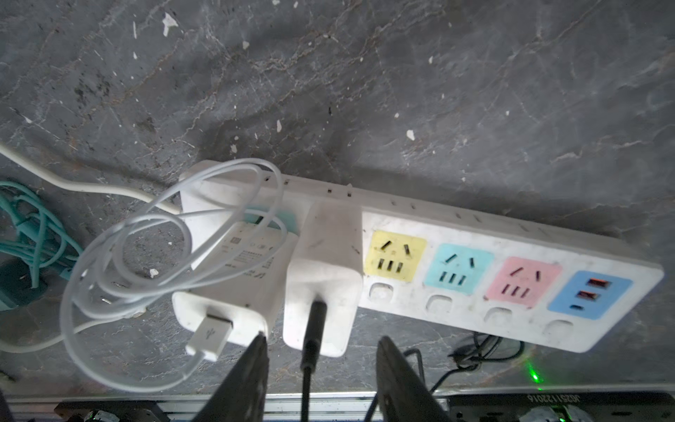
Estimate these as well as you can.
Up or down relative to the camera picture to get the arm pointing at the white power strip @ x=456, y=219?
up
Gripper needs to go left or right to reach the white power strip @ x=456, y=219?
right
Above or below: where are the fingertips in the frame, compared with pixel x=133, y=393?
above
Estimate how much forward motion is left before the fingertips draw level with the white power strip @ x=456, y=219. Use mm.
69 millimetres
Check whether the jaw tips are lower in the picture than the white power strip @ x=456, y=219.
yes
